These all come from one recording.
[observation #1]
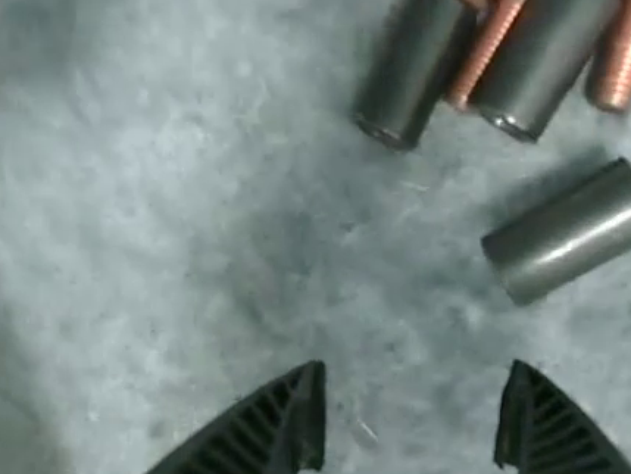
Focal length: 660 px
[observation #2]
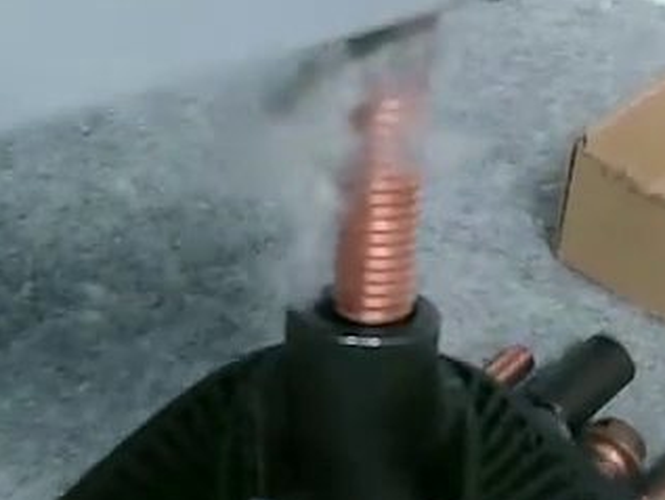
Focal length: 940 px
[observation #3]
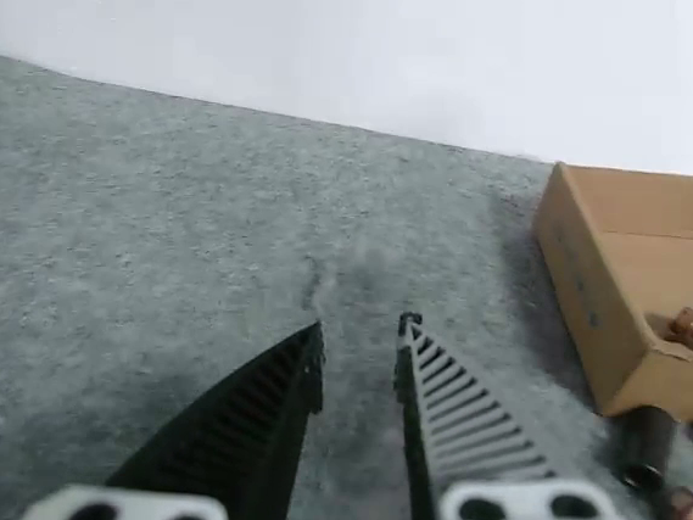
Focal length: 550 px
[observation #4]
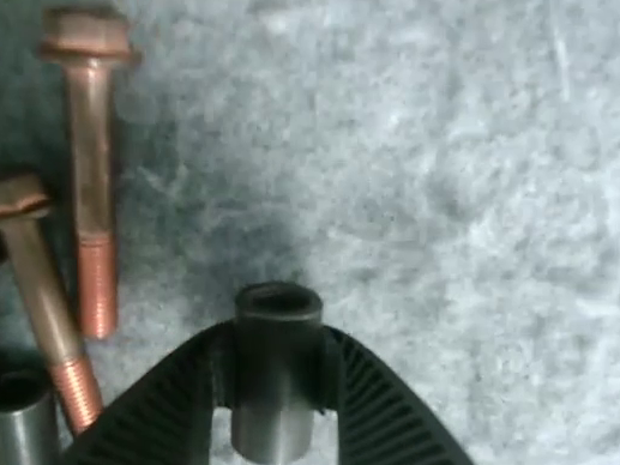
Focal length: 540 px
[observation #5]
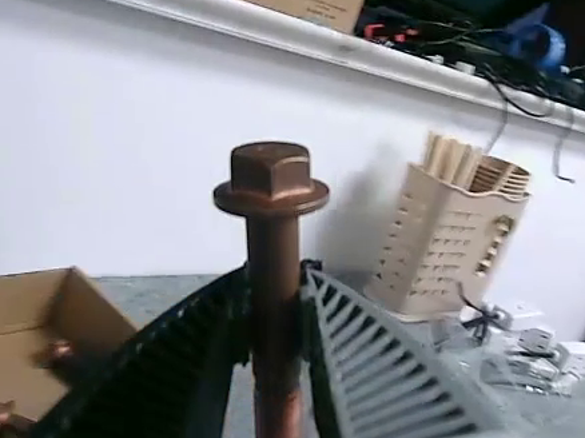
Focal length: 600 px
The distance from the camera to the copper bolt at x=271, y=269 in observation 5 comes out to 11.4 cm.
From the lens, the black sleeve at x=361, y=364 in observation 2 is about 10.8 cm away.
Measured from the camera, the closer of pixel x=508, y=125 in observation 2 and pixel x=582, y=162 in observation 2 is pixel x=582, y=162 in observation 2.
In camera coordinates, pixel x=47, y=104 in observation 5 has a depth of 46.6 cm.
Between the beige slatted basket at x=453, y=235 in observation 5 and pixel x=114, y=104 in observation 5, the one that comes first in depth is pixel x=114, y=104 in observation 5.
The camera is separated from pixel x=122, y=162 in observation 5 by 52.2 cm.
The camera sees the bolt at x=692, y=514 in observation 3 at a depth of 21.0 cm.
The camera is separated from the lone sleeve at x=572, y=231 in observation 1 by 13.2 cm.
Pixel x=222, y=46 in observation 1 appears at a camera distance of 19.2 cm.
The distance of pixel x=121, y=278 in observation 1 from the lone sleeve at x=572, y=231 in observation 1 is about 12.5 cm.
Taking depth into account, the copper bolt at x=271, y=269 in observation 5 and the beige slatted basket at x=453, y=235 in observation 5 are 64.1 cm apart.
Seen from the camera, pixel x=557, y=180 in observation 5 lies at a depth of 99.0 cm.
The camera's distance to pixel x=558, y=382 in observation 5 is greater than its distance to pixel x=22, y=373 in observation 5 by 25.7 cm.
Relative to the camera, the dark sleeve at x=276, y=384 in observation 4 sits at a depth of 10.8 cm.
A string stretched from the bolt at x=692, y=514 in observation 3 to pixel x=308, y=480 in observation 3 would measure 14.9 cm.
